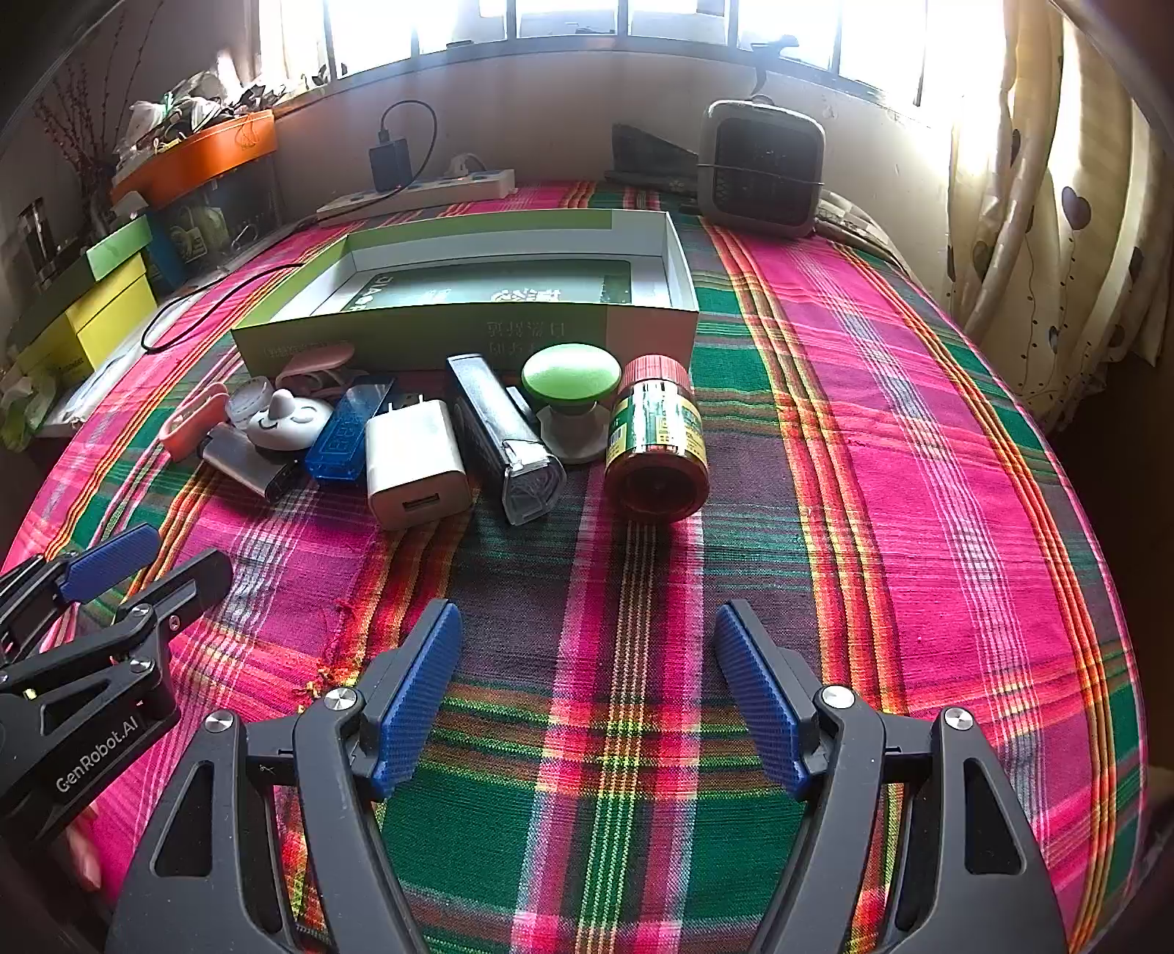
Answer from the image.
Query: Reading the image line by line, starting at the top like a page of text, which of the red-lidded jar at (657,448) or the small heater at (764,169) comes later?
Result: The red-lidded jar.
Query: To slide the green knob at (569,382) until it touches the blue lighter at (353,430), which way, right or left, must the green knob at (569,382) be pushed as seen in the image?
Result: Left.
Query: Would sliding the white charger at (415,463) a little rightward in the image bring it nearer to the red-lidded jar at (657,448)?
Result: Yes.
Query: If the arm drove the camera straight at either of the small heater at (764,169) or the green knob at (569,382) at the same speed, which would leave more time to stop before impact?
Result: The small heater.
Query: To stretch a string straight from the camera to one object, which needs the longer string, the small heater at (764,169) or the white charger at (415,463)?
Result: The small heater.
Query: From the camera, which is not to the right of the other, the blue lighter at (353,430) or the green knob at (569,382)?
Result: The blue lighter.
